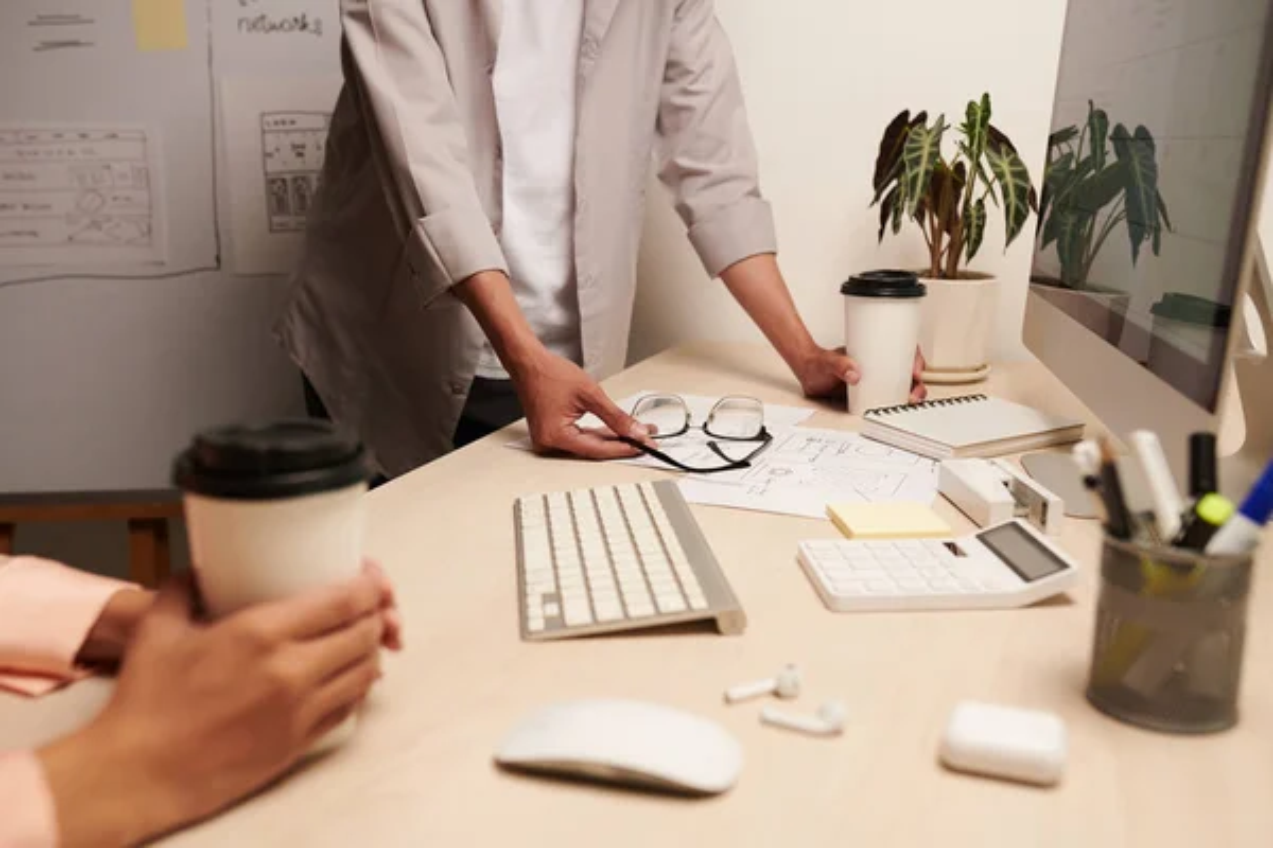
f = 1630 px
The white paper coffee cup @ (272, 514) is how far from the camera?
roughly 0.768 meters
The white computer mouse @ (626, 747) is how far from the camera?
roughly 0.799 meters
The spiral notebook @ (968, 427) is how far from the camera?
roughly 1.306 meters
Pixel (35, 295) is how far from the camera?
roughly 1.892 meters
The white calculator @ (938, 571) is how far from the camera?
roughly 0.993 meters
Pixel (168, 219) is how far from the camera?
roughly 1.902 meters
